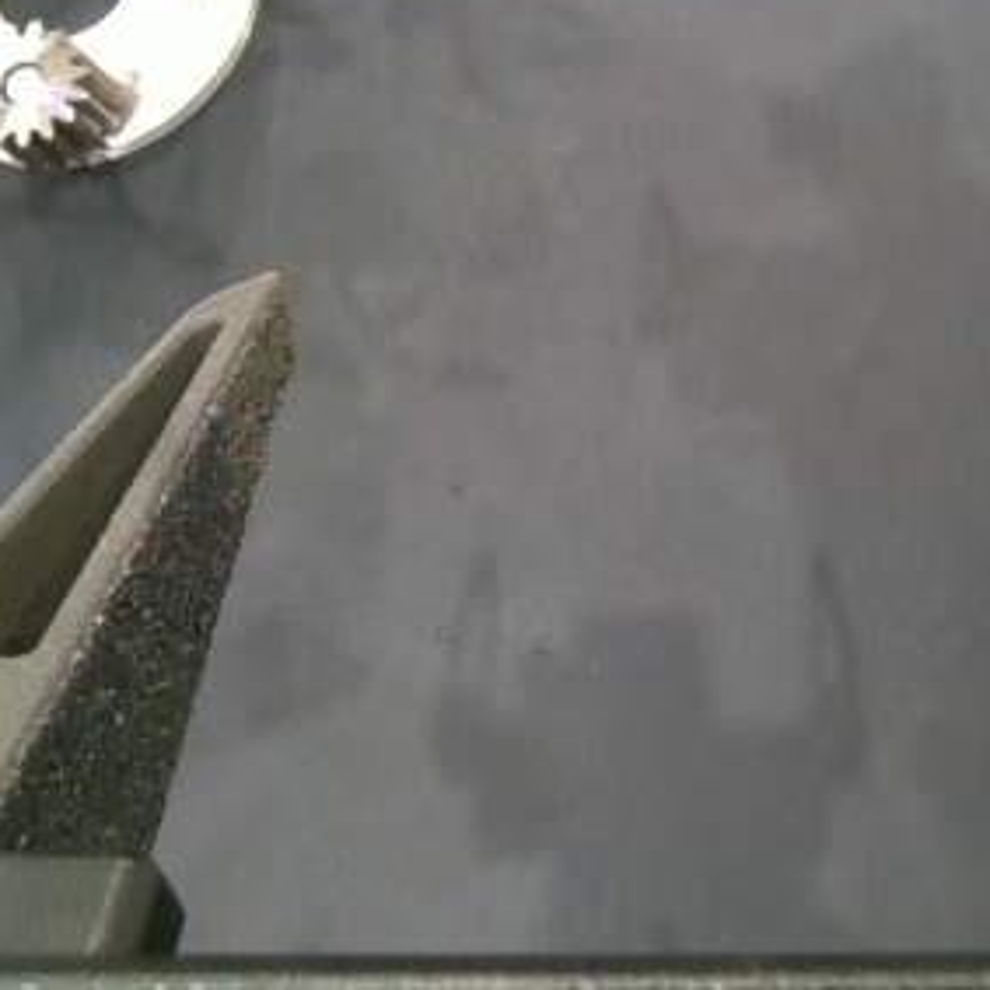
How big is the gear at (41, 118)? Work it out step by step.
True span ≈ 3.8 cm
Opposite edges: (14, 154), (87, 61)
Span in the image = √((87 − 14)² + (154 − 61)²) = 118 px
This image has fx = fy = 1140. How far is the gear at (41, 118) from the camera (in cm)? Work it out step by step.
Depth = focal length × true span ÷ span in the image = 1140 × 3.8 ÷ 118 = 36.7 cm
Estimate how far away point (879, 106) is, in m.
0.388
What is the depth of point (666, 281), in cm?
37.7
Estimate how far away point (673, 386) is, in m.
0.371
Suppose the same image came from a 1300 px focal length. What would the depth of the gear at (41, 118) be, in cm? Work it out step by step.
Depth = focal length × true span ÷ span in the image = 1300 × 3.8 ÷ 118 = 41.9 cm
